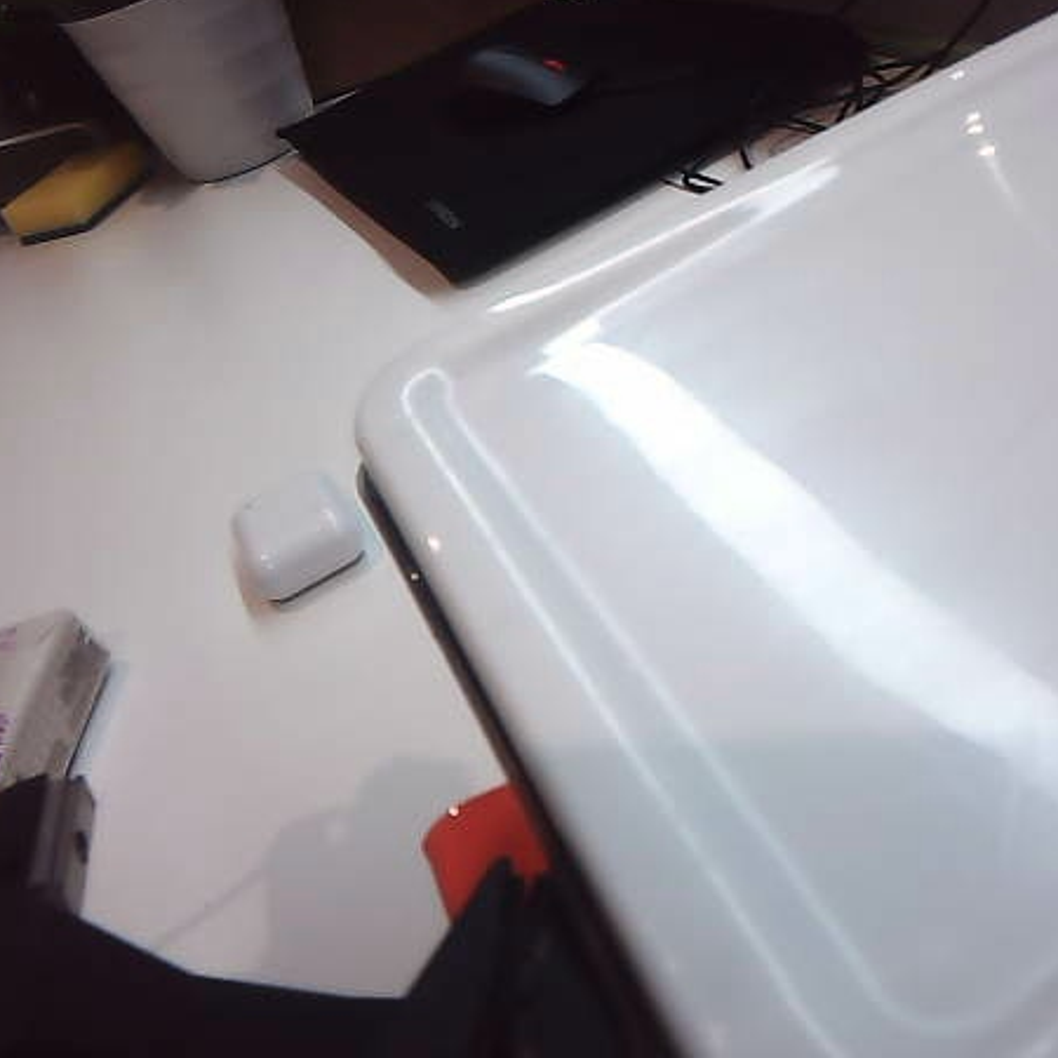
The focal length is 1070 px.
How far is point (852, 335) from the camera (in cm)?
12.8
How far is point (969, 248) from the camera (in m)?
0.13
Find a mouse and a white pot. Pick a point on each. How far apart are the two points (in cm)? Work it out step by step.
Mouse: pixel (516, 71), depth ≈ 65.5 cm
White pot: pixel (198, 57), depth ≈ 77.5 cm
Difference in the image plane ≈ 24.8 cm
Depth difference = 77.5 - 65.5 = 12.0 cm
Total distance = sqrt(difference in the image plane^2 + depth difference^2) = sqrt(24.8^2 + 12.0^2) = 27.6 cm
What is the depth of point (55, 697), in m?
0.35
